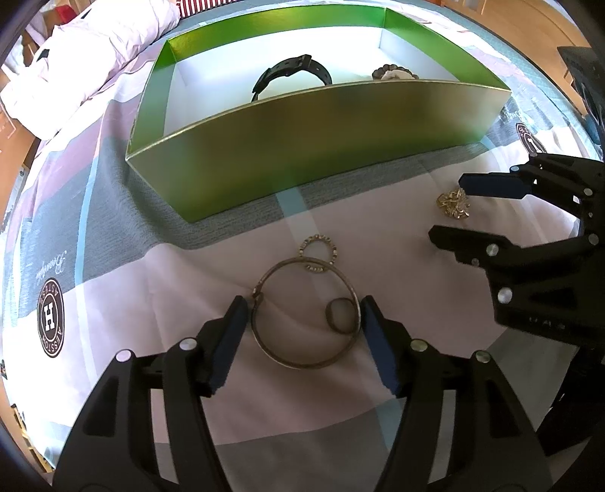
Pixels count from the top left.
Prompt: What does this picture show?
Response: Black robotic grippers hold a thin round bangle over a patterned cloth, with small pieces of jewellery and an open box nearby.

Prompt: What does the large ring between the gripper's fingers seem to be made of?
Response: It seems to be made of metal.

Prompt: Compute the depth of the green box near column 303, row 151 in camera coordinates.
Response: 11.9 centimeters

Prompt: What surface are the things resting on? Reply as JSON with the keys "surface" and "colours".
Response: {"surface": "patterned fabric sheet", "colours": ["pale pink", "grey", "light blue"]}

